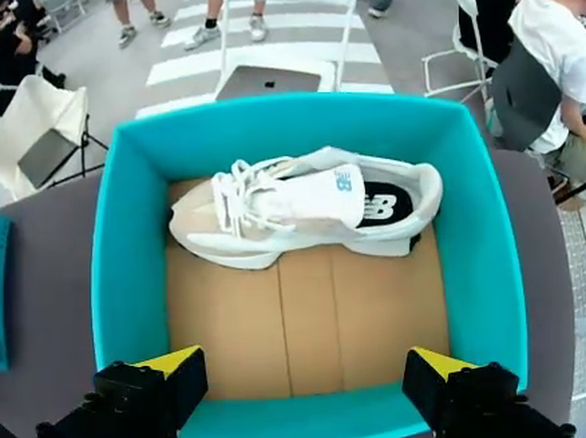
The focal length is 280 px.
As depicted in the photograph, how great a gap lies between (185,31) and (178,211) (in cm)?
215.3

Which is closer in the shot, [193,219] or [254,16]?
[193,219]

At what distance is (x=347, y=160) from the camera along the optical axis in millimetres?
266

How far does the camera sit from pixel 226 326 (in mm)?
306

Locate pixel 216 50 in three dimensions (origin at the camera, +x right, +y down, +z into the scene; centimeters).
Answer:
(-51.8, -114.1, 159.2)

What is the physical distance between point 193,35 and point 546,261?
2.18 meters

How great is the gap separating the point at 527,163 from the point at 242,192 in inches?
20.60

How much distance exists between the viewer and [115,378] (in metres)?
0.07

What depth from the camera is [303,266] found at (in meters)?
0.33

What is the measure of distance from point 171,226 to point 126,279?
76mm

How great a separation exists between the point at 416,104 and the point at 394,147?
0.278ft

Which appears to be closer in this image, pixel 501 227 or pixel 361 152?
pixel 501 227

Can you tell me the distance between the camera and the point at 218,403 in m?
0.26

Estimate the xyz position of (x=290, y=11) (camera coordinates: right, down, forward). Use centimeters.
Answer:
(-3.9, -162.1, 174.7)

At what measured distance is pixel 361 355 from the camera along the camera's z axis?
292 millimetres

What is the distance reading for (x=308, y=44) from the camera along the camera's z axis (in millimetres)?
1585

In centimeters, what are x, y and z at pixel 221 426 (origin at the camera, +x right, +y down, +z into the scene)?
(-6.7, 18.3, 19.5)

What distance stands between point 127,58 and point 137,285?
7.269 feet

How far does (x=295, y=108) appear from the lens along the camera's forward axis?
25.6 cm

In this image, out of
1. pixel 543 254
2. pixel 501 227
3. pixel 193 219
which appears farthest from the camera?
pixel 543 254

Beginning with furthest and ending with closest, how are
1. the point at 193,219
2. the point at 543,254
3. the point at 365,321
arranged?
the point at 543,254 > the point at 365,321 > the point at 193,219

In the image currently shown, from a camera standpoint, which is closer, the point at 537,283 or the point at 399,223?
the point at 399,223

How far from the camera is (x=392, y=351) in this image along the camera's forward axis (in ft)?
0.96
